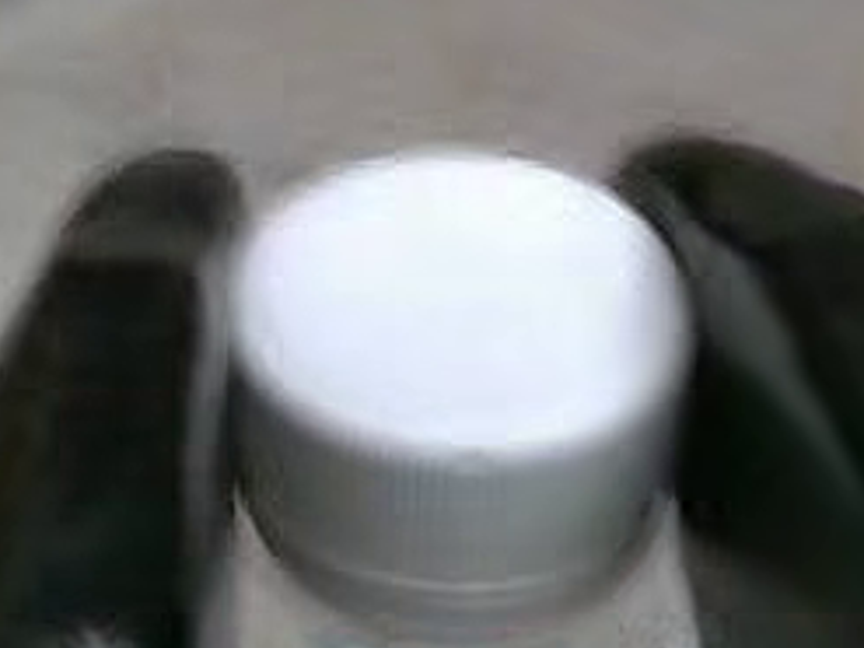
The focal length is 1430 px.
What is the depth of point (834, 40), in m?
0.83
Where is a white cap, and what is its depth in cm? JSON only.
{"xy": [463, 306], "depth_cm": 8.0}
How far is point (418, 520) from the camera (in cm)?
7.5
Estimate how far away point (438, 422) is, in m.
0.07
